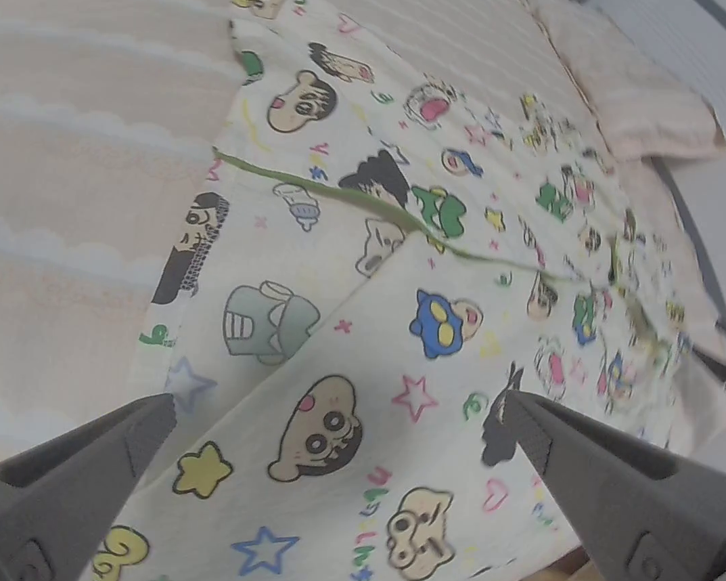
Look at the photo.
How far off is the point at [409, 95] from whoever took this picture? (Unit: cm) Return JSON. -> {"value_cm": 27.7}
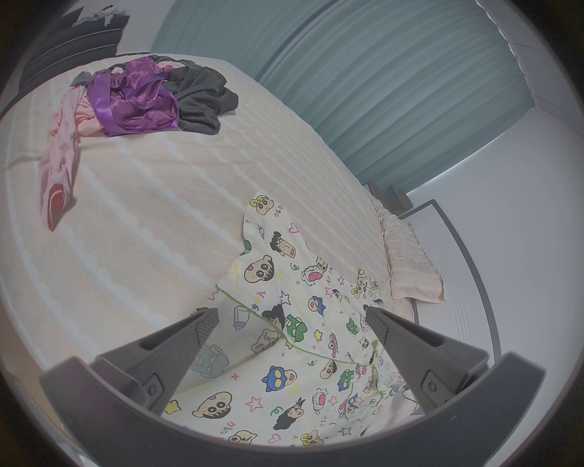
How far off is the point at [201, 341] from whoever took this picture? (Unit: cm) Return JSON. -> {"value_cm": 7.2}
